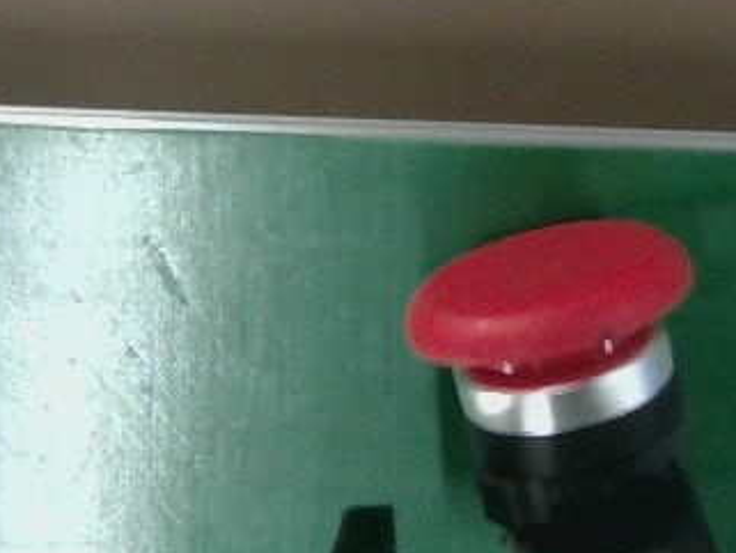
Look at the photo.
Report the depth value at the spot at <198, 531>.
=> 17.7 cm
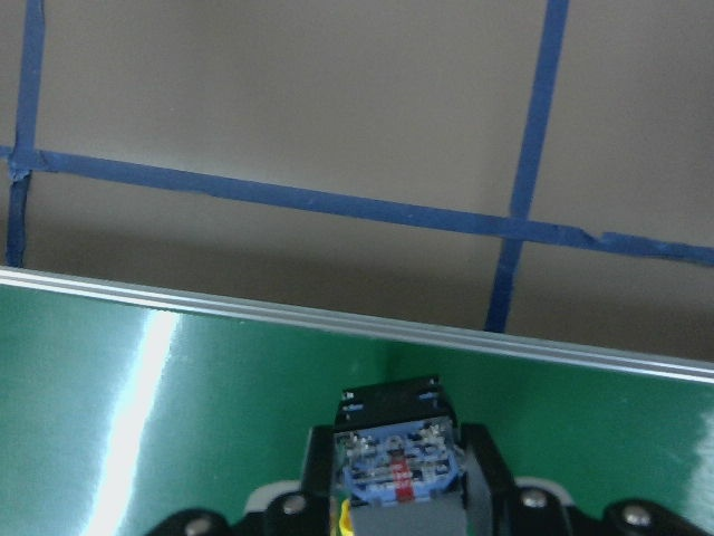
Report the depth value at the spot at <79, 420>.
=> 19.7 cm
